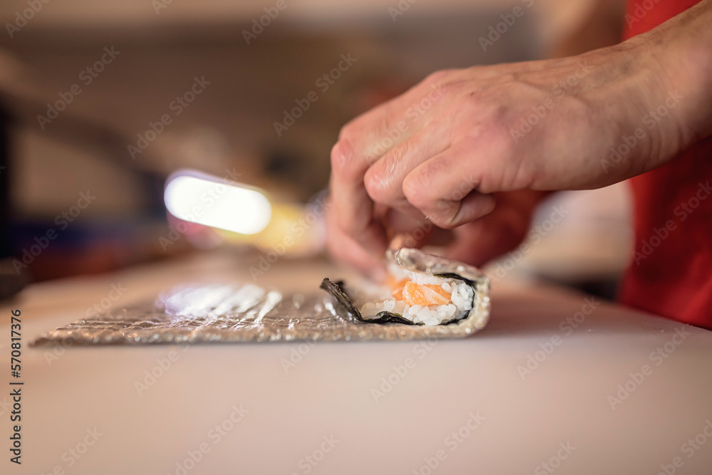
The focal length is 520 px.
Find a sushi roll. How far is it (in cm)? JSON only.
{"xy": [418, 292], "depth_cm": 24.0}
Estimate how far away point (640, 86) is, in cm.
23.0
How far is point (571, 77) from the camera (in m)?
0.241
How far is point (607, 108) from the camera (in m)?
0.229
